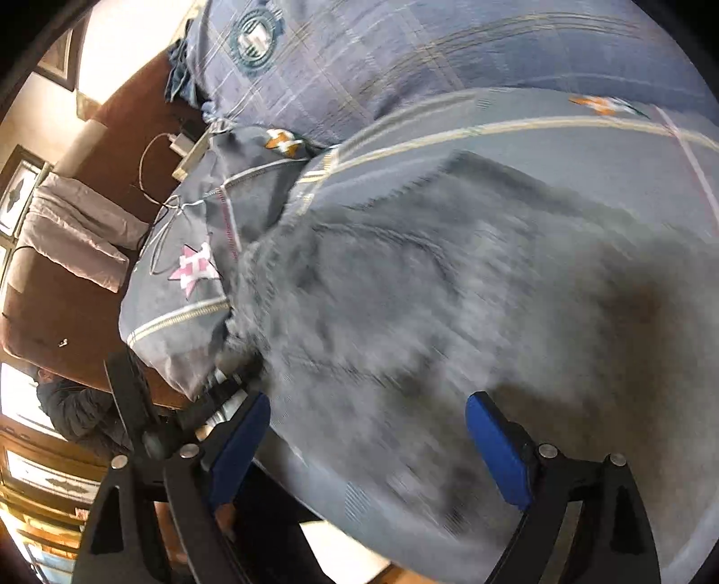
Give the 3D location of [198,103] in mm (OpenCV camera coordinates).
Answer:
(-416, -531, 450)

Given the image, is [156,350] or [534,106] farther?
[156,350]

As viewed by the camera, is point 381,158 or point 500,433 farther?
point 381,158

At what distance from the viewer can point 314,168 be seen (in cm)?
40.7

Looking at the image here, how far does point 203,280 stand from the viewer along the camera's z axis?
1.202ft

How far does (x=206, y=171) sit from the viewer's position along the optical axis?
1.408 feet

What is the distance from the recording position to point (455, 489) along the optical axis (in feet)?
0.39

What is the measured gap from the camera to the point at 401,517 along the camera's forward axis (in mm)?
156

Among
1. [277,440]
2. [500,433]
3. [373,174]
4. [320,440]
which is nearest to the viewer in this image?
[500,433]

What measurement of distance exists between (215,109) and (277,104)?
0.20 meters

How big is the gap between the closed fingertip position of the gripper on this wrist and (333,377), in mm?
63

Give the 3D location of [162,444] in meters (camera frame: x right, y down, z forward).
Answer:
(-0.145, 0.094, 0.146)

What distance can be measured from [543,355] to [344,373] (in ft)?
0.41

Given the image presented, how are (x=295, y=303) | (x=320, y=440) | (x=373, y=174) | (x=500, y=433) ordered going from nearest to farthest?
(x=500, y=433) < (x=320, y=440) < (x=295, y=303) < (x=373, y=174)

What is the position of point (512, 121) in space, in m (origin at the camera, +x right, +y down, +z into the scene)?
(0.155, -0.202, 0.206)

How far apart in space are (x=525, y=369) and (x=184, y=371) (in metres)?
0.42

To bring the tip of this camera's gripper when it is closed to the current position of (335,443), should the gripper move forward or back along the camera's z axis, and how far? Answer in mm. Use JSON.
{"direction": "forward", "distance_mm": 41}

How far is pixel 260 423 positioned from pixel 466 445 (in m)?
0.10

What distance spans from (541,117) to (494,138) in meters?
0.07

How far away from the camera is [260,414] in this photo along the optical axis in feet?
0.34

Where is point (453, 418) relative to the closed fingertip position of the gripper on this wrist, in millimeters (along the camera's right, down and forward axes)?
(47, 20, 9)

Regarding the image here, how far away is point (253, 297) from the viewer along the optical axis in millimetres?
263

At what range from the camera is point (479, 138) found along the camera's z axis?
220 mm

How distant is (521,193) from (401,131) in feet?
0.77

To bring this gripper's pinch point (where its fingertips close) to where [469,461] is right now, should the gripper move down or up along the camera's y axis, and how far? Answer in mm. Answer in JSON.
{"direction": "down", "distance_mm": 39}

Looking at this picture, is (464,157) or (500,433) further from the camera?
(464,157)

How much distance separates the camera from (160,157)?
444 mm
